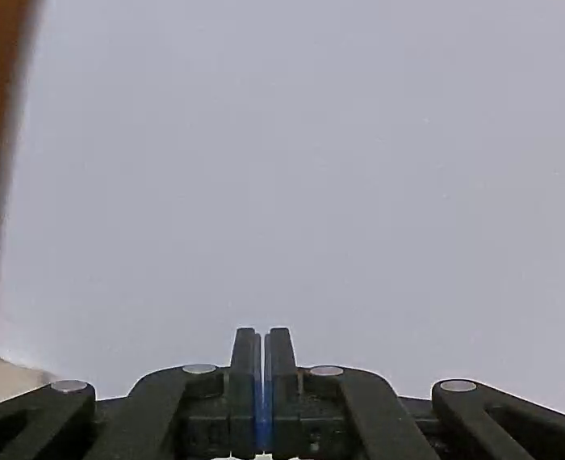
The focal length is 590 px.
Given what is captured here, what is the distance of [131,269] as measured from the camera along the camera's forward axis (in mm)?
219

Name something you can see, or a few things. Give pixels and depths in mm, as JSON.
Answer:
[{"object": "bare white wall", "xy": [371, 63], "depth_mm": 214}]

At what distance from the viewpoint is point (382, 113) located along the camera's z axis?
22.2 cm

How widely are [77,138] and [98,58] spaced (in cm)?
2.9

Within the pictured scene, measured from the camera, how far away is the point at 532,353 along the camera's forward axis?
29.0 cm

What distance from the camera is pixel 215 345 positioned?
239 millimetres

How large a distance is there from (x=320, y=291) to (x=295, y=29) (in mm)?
104

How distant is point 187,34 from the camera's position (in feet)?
0.636

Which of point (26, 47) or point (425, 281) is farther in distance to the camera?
point (425, 281)

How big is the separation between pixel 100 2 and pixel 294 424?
15.2 cm

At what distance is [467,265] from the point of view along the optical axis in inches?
10.18

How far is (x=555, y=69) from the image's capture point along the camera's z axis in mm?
234

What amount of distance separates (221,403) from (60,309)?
140mm

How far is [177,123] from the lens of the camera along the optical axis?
0.204 metres

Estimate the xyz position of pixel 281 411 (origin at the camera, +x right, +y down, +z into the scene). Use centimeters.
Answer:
(0.0, 3.0, 9.6)

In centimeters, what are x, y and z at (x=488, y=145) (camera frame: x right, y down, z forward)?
(8.6, -3.5, 23.9)
